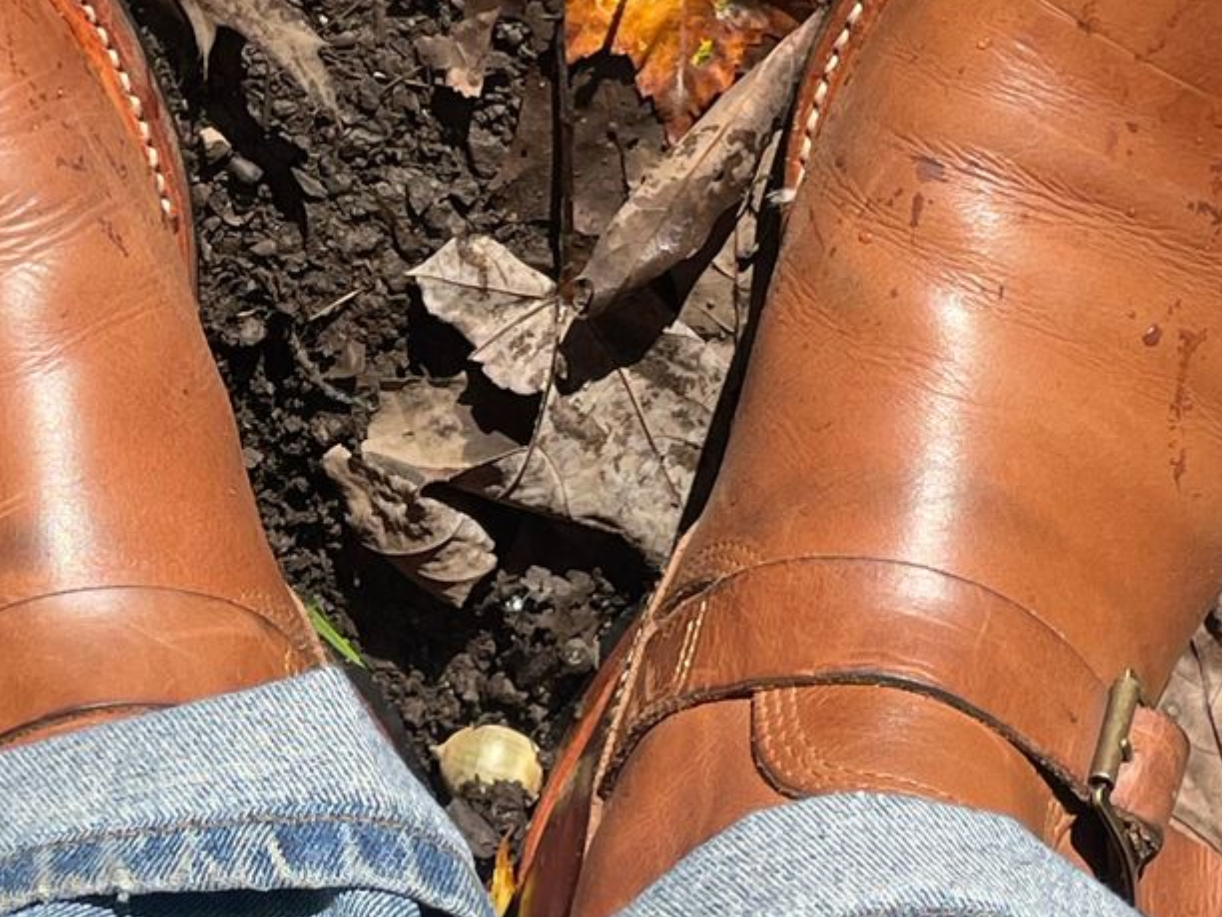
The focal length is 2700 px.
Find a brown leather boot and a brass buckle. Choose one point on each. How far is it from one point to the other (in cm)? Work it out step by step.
Brown leather boot: at (1029, 334), depth ≈ 52.0 cm
Brass buckle: at (1105, 776), depth ≈ 49.5 cm
Gap across the image ≈ 8.1 cm
Depth gap = 52.0 - 49.5 = 2.5 cm
Total distance = √(gap across the image² + depth gap²) = √(8.1² + 2.5²) = 8.5 cm
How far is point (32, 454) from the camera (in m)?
0.514
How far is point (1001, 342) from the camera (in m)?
0.520
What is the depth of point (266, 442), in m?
0.555
